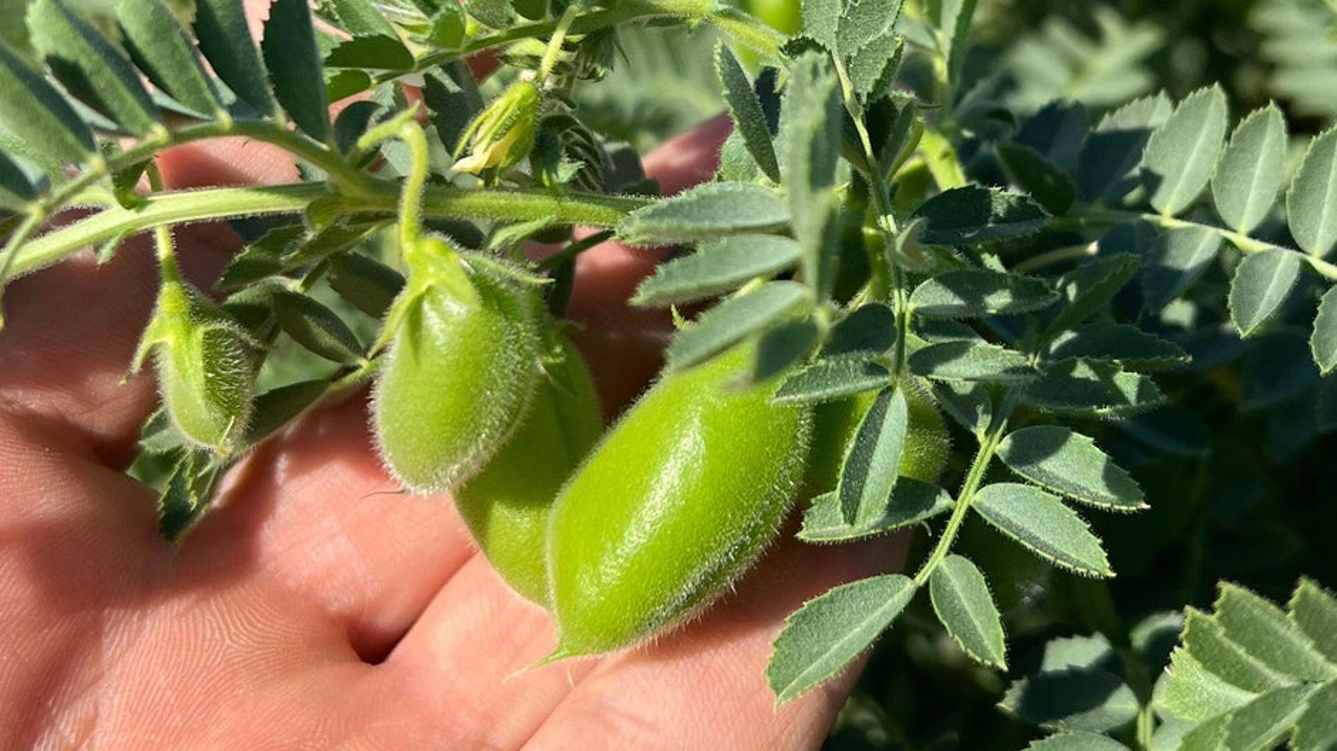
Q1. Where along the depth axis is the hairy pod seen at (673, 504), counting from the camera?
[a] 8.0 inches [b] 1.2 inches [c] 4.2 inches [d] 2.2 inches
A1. a

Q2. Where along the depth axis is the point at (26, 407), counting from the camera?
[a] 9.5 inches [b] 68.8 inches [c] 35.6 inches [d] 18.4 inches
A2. a

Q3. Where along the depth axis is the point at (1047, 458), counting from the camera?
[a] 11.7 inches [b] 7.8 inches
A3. b

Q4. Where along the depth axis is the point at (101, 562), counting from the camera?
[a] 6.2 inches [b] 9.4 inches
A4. b

